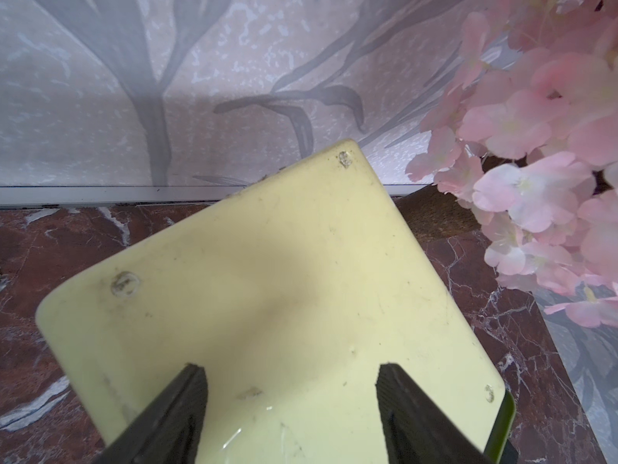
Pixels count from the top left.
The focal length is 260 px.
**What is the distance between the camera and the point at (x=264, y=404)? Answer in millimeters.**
Its depth is about 104 mm.

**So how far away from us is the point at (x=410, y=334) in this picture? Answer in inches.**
5.9 in, roughly.

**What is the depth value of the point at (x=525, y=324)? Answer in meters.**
It's 0.597 m away.

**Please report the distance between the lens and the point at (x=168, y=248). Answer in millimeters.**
The camera is 105 mm from the point at (x=168, y=248).

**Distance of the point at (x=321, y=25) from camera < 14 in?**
yes

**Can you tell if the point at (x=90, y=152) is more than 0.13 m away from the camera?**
yes

